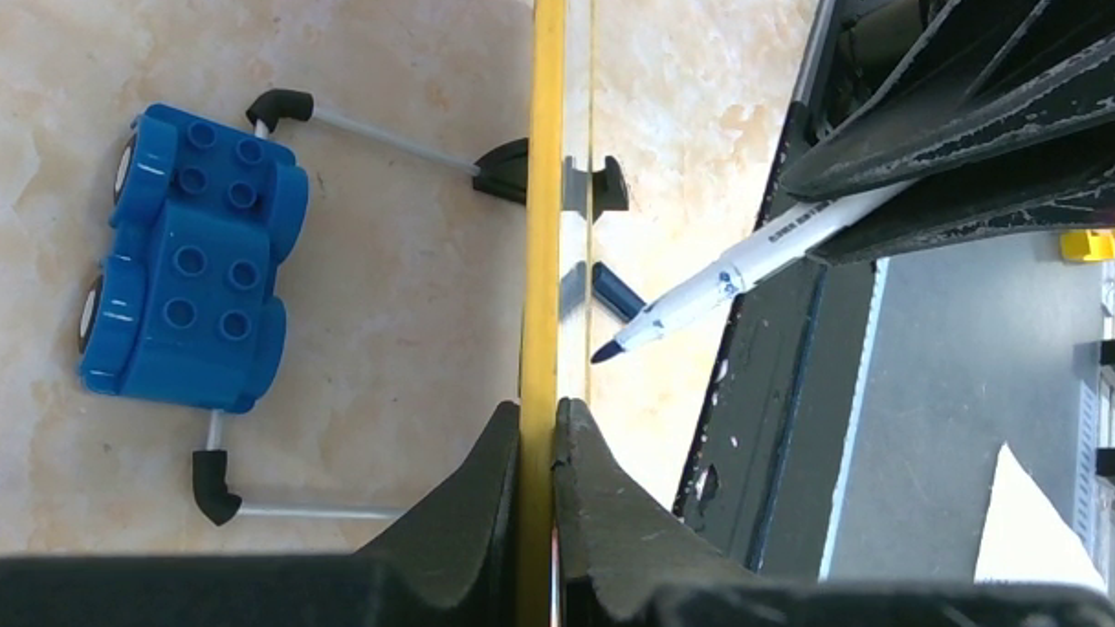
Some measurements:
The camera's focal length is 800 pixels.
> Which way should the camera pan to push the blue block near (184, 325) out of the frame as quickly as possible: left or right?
Right.
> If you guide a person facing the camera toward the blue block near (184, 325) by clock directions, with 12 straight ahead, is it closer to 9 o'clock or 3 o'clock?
3 o'clock.
